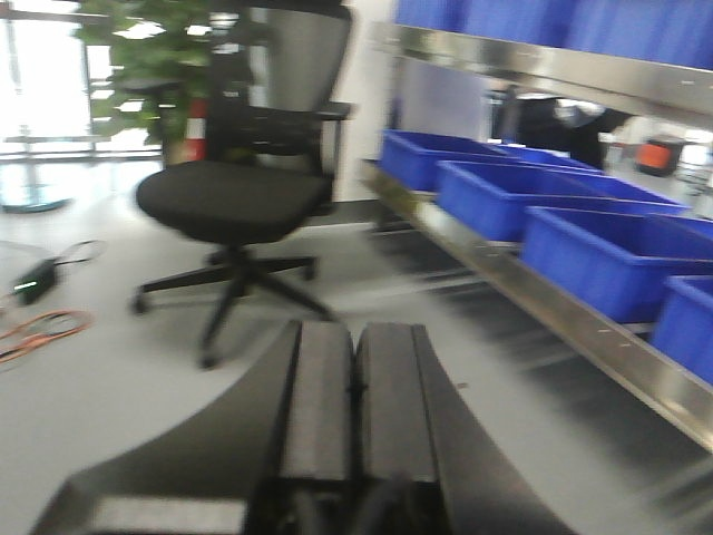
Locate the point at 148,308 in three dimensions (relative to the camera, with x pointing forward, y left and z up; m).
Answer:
(1.812, 0.648, -0.219)

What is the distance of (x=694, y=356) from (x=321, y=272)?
4.322ft

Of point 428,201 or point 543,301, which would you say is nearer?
point 543,301

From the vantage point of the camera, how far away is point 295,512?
0.241 ft

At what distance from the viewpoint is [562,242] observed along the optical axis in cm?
142.5

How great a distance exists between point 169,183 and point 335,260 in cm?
86.6

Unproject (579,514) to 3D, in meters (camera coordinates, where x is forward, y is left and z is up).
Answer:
(1.176, -0.494, -0.579)

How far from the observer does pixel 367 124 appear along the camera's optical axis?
8.100 ft

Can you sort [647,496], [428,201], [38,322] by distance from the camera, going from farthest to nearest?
[428,201], [38,322], [647,496]

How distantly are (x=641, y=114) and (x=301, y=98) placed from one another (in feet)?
3.462

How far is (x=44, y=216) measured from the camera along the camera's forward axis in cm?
247.6

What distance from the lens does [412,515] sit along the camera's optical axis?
7.3 centimetres

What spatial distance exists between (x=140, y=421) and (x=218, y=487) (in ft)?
4.616

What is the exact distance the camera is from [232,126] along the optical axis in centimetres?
186.0

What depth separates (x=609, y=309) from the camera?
128.4 centimetres

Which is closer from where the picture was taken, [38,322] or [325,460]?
[325,460]

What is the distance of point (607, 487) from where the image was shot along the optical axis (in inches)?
49.39

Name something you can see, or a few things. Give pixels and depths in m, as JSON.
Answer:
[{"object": "rail", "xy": [557, 324], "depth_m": 1.392}]
